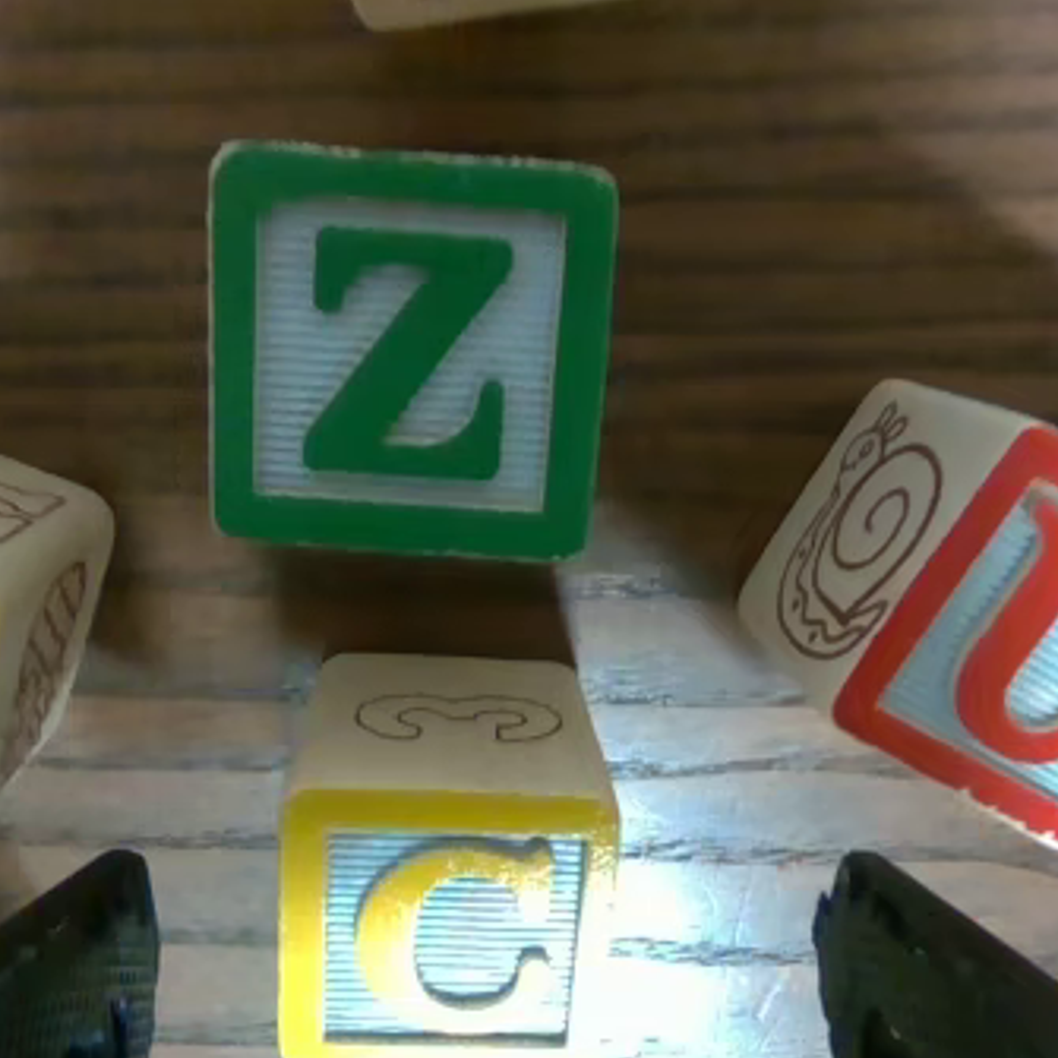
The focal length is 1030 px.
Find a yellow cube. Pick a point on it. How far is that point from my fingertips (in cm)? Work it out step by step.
Where the fingertips would meet: pixel (470, 914), depth ≈ 9.5 cm
Yellow cube: pixel (450, 838), depth ≈ 8.7 cm
Forward = object depth − fingertip depth = 8.7 − 9.5 = -0.8 cm
Right of the fingertips ≈ -0.2 cm
Down from the fingertips ≈ -0.9 cm
Total distance = √(forward² + right² + down²) = √((-0.8)² + (-0.2)² + (-0.9)²) = 1.2 cm
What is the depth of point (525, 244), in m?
0.07
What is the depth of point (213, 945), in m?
0.12
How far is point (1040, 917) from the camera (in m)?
0.13
